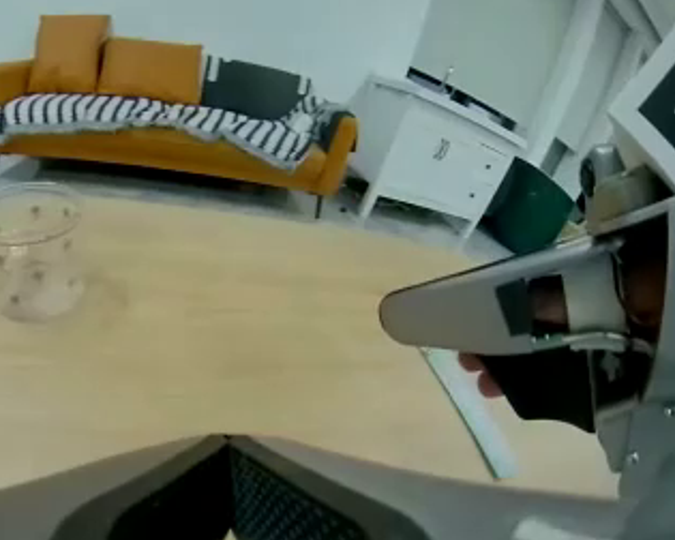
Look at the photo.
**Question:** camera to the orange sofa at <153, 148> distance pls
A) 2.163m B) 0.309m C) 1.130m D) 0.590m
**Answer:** C

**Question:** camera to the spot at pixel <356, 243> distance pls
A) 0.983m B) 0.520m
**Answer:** B

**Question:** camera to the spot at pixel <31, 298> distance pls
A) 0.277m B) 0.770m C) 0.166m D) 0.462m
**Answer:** C

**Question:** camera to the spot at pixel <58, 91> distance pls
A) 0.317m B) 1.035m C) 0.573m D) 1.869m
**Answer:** B

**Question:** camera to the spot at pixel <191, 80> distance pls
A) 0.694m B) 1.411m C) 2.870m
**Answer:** B

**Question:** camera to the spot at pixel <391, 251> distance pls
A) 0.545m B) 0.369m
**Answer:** A

